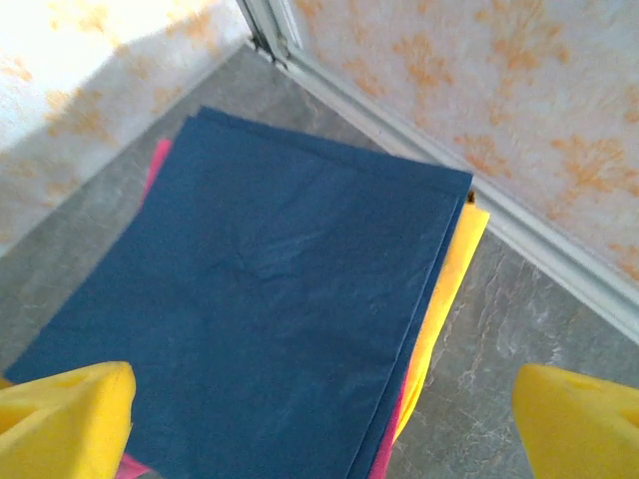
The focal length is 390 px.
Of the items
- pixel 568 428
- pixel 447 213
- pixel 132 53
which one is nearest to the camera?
pixel 568 428

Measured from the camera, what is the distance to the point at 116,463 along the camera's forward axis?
8.7 centimetres

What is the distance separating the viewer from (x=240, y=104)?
1.211ft

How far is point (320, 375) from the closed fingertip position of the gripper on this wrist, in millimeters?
115

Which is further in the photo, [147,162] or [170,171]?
[147,162]

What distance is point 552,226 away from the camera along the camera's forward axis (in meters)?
0.290

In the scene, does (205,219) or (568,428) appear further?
(205,219)

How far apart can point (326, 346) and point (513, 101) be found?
19.1cm

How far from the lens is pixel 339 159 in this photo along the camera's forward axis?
0.246m

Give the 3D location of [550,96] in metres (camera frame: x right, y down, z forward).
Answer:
(0.129, -0.080, 0.220)

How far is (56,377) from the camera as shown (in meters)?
0.082

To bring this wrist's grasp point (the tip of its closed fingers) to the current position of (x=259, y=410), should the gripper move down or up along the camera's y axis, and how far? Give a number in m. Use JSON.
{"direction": "down", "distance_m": 0.055}

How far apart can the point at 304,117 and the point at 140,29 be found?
170 mm

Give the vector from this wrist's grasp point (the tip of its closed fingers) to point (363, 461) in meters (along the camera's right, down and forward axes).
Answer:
(0.019, 0.071, 0.089)

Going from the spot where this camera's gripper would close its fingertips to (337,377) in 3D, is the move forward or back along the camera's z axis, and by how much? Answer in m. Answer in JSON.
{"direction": "forward", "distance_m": 0.106}

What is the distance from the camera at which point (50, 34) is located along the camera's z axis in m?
0.309

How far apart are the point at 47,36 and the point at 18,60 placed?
0.097 ft

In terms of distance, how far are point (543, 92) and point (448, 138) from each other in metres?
0.115

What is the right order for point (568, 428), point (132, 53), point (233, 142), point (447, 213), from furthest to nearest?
point (132, 53) → point (233, 142) → point (447, 213) → point (568, 428)

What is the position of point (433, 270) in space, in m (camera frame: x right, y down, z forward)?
(0.059, 0.018, 0.208)

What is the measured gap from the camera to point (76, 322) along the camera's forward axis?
9.08 inches

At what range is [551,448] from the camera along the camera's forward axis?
3.13 inches

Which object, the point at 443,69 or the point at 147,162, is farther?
the point at 147,162

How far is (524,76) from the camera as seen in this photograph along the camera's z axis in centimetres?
22.4

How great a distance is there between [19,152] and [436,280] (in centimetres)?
37.7

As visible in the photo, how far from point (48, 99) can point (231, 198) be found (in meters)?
0.223

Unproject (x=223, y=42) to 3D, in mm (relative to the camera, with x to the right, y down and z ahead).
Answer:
(-107, -207, 414)
